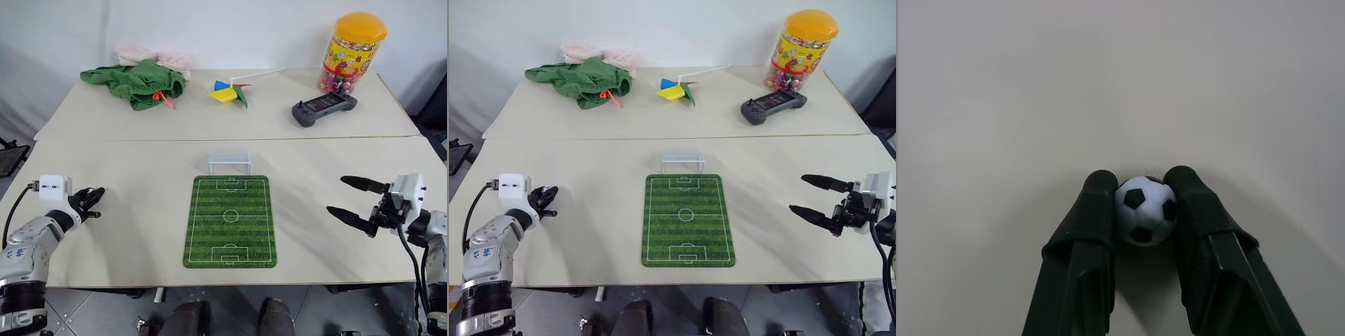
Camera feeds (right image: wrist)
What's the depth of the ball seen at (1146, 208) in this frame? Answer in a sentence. Measured from the camera, the ball seen at (1146, 208) is 7.6 cm away.
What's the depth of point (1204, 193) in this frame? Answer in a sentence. Measured from the camera, point (1204, 193) is 7.1 cm away.
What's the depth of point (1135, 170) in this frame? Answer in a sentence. Measured from the camera, point (1135, 170) is 10.5 cm away.
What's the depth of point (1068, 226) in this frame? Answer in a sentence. Measured from the camera, point (1068, 226) is 6.5 cm away.
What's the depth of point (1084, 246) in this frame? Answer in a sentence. Measured from the camera, point (1084, 246) is 6.1 cm away.
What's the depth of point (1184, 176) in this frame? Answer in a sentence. Measured from the camera, point (1184, 176) is 8.4 cm away.
